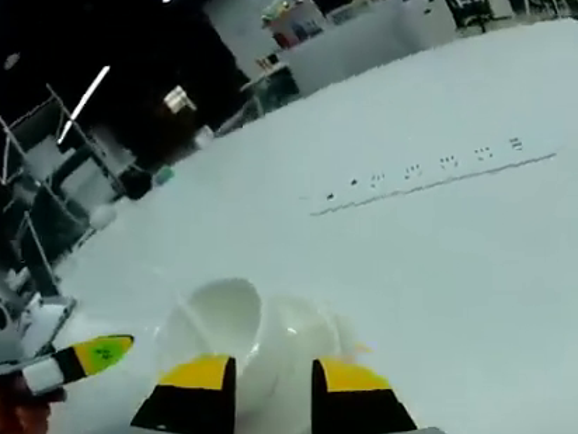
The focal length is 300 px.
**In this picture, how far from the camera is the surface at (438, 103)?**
About 40.2 centimeters from the camera.

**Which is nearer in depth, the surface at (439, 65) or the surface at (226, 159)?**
It looks like the surface at (439, 65) is nearer.

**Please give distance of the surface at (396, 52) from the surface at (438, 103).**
Approximately 50.5 centimeters.

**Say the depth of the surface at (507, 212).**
It's roughly 19.9 centimeters from the lens.

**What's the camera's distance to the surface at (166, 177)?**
About 105.7 centimeters from the camera.

